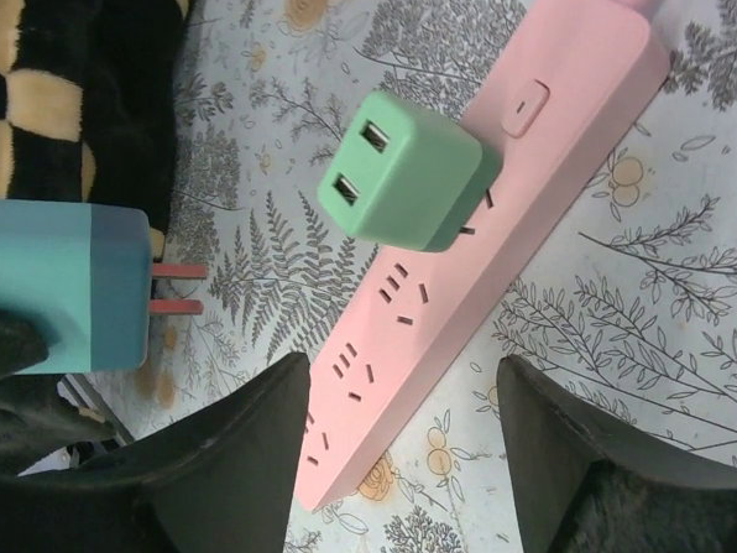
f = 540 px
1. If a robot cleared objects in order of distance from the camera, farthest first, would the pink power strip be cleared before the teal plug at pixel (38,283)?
yes
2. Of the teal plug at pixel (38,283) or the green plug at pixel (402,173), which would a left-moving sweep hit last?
the teal plug
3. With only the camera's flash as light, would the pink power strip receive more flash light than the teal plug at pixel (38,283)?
no
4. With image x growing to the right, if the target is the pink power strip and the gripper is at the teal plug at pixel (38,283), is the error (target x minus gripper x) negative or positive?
positive
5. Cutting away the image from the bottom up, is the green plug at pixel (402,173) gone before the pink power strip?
no
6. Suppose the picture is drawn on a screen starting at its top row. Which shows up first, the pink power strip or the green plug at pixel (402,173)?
the green plug
